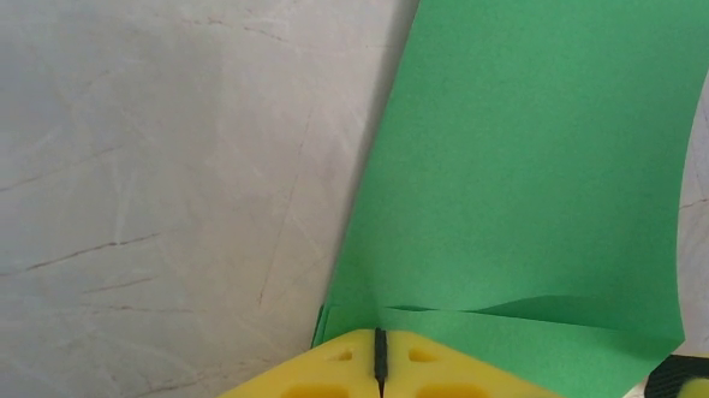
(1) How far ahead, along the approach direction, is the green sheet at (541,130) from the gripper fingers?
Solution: about 0.033 m
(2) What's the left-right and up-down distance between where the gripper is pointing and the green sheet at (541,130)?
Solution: 0.036 m right, 0.035 m up
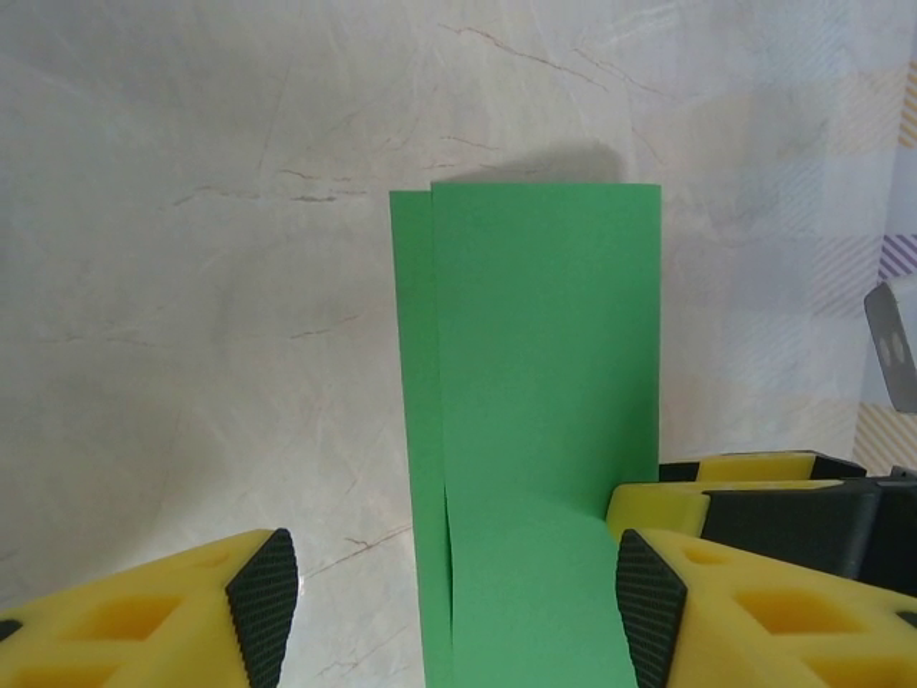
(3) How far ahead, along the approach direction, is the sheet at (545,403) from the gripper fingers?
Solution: about 0.074 m
